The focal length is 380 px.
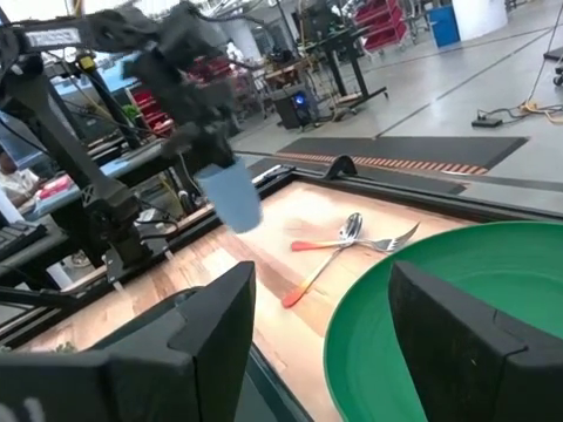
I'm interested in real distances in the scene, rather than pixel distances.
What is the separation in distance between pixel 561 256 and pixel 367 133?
355.3 centimetres

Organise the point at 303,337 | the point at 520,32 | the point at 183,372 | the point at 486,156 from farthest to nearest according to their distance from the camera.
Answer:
1. the point at 520,32
2. the point at 486,156
3. the point at 303,337
4. the point at 183,372

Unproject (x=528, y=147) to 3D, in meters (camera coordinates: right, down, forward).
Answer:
(1.484, -0.384, 2.275)

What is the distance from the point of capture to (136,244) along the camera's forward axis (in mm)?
726

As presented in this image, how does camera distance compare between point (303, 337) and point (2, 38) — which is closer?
point (303, 337)

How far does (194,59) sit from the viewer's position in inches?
20.35

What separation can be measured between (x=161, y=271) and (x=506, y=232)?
0.564 meters

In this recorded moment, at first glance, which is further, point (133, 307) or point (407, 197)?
point (133, 307)

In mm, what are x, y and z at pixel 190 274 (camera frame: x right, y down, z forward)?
(-150, 106, 639)

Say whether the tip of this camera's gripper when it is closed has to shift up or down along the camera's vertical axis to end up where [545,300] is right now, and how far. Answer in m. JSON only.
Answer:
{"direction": "down", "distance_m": 0.054}

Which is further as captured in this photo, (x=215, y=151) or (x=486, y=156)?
(x=486, y=156)

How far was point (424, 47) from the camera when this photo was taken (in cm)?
516.4

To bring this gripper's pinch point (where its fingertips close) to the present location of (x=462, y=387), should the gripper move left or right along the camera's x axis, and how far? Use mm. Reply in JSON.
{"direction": "right", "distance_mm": 21}

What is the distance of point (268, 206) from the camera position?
2.537ft

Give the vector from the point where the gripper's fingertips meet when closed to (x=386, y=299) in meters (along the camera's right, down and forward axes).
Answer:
(0.088, 0.065, 0.257)

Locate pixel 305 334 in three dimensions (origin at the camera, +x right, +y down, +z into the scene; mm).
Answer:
(25, 129, 398)

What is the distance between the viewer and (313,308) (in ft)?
1.410

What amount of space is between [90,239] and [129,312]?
1.881 feet

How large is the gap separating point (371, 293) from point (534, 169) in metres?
2.130

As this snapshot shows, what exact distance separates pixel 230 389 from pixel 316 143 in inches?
164.11

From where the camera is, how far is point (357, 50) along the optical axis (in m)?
4.570

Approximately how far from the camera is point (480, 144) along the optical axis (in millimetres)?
2579

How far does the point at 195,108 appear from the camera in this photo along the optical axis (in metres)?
0.545

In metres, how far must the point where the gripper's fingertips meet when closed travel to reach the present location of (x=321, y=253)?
0.424

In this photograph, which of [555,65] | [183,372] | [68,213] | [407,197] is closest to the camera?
[183,372]

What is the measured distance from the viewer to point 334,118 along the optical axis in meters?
4.660

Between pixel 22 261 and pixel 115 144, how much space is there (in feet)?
2.189
